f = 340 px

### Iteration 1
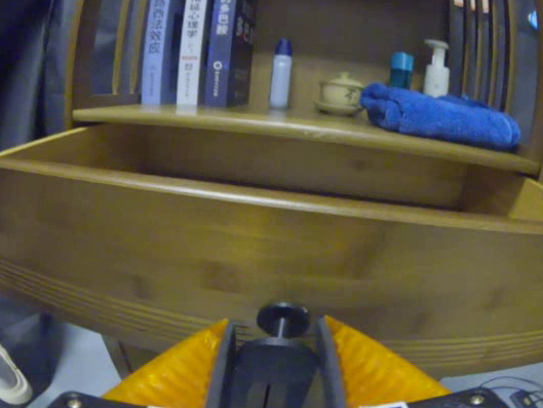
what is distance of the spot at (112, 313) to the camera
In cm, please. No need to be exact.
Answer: ~19 cm
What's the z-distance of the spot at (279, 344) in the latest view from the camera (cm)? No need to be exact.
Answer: ~12 cm

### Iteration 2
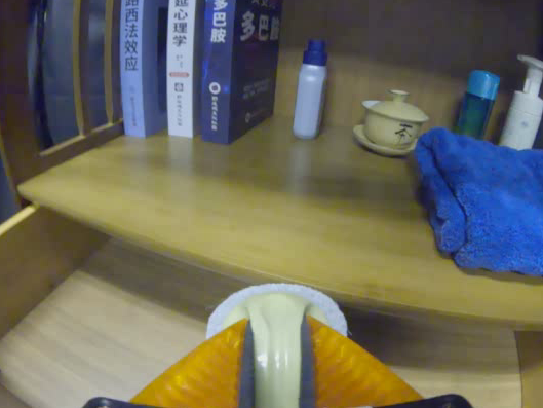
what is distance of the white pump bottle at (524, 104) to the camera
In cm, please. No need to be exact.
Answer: ~31 cm
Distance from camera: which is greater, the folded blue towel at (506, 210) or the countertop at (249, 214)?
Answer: the countertop
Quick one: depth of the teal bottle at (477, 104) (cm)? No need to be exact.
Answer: ~33 cm

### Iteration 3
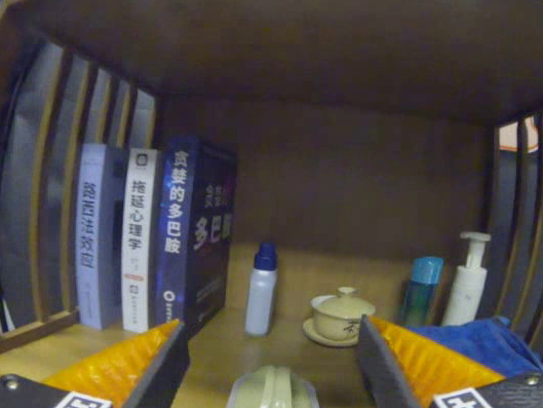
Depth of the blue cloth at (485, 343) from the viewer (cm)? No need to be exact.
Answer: ~28 cm
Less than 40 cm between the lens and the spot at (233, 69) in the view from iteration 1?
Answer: no

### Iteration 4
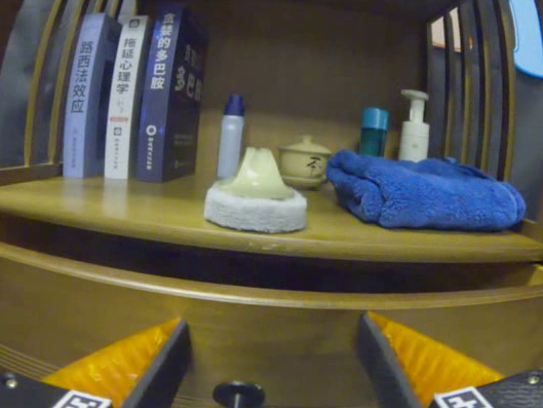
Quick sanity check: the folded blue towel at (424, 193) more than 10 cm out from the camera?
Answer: yes

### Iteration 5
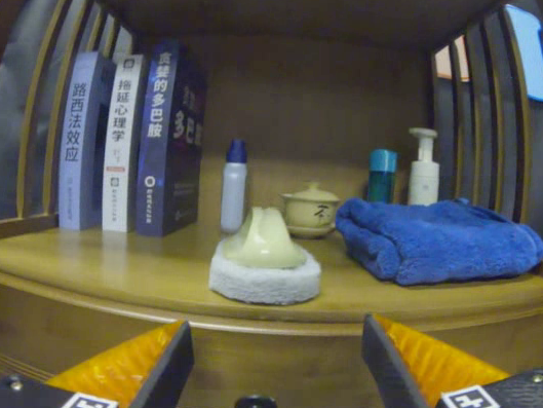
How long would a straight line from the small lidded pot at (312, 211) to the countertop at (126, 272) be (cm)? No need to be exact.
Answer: ~26 cm
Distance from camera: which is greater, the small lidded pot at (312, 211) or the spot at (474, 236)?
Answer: the small lidded pot at (312, 211)
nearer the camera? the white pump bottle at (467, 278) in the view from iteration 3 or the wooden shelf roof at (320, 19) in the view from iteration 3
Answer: the wooden shelf roof
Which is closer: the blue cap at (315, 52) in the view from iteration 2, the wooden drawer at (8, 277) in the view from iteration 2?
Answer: the wooden drawer
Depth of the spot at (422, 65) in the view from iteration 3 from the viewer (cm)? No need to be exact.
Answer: ~29 cm
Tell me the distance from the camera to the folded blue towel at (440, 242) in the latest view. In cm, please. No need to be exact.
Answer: ~24 cm
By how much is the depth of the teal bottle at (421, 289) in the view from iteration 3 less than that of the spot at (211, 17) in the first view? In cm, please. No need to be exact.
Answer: 7 cm
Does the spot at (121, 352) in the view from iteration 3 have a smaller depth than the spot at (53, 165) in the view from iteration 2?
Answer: yes
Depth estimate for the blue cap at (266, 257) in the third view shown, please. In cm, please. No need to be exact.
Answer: ~42 cm
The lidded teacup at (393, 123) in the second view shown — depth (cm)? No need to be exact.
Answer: ~35 cm
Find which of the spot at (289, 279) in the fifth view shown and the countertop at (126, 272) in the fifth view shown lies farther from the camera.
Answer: the countertop at (126, 272) in the fifth view shown
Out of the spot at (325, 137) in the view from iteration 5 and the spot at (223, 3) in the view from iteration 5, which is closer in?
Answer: the spot at (223, 3) in the view from iteration 5
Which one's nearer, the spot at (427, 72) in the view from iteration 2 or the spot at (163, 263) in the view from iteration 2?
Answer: the spot at (163, 263) in the view from iteration 2
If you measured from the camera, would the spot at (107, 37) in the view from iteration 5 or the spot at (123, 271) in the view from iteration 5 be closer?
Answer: the spot at (123, 271) in the view from iteration 5
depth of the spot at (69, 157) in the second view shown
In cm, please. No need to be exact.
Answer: ~31 cm
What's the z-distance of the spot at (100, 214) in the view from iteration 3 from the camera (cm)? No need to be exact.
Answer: ~35 cm
